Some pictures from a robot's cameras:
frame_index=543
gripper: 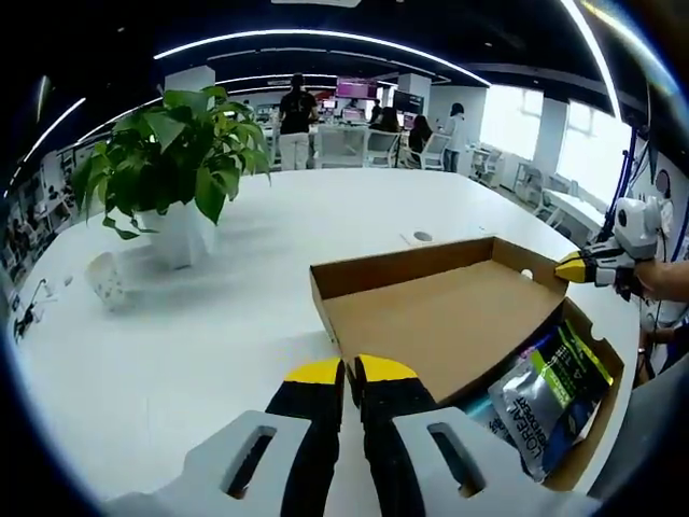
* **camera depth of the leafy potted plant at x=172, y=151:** 8 in
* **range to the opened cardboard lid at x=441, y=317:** 8 in
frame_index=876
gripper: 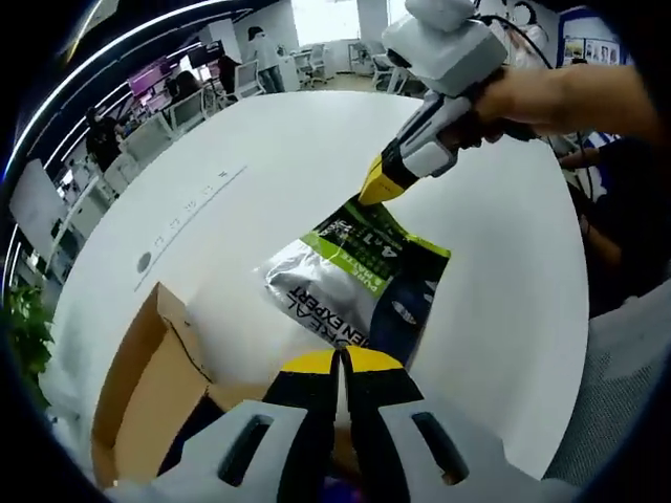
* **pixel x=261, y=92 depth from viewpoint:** 90 in
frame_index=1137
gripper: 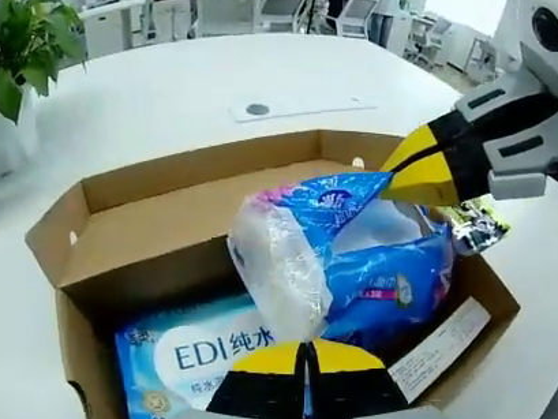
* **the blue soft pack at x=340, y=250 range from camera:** 5 in
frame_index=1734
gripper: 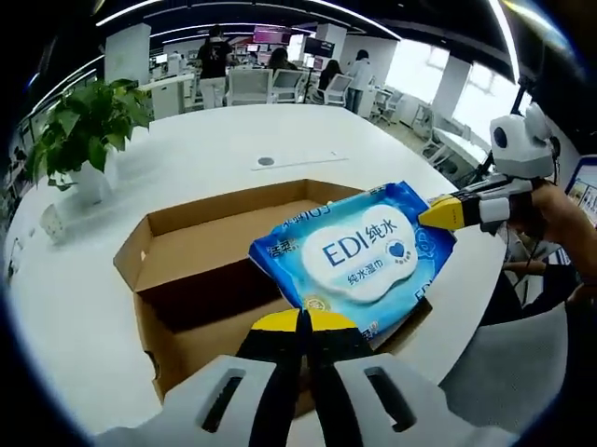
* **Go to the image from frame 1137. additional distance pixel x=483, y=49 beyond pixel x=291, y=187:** 122 in
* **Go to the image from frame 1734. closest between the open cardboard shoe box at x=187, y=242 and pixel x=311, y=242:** Pixel x=311, y=242
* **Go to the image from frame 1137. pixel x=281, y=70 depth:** 25 in
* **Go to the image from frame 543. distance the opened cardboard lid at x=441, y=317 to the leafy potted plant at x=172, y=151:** 14 in
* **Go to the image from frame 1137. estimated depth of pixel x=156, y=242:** 7 in
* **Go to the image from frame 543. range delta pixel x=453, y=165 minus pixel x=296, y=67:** -44 in
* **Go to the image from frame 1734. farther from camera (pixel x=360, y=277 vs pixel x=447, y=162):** Pixel x=447, y=162
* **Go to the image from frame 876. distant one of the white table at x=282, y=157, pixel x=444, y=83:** The white table at x=282, y=157
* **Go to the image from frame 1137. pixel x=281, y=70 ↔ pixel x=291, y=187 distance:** 23 in
